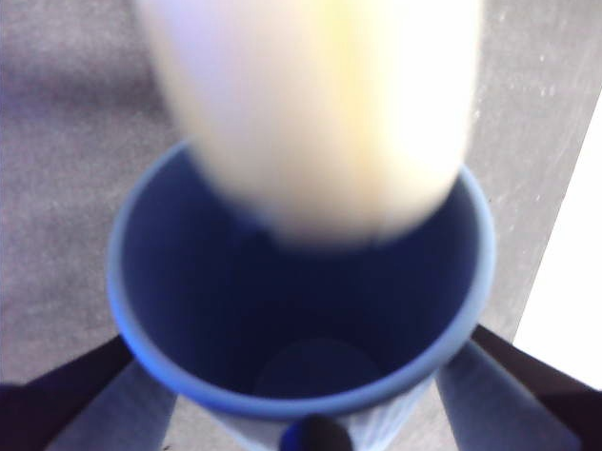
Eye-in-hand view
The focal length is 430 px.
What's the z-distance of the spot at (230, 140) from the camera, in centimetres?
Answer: 12.8
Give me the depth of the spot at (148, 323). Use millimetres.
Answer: 81
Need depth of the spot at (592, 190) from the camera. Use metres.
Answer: 0.615
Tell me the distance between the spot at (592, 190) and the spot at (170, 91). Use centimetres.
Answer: 65.3
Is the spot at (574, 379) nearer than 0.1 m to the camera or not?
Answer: Yes
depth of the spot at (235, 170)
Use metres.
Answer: 0.118
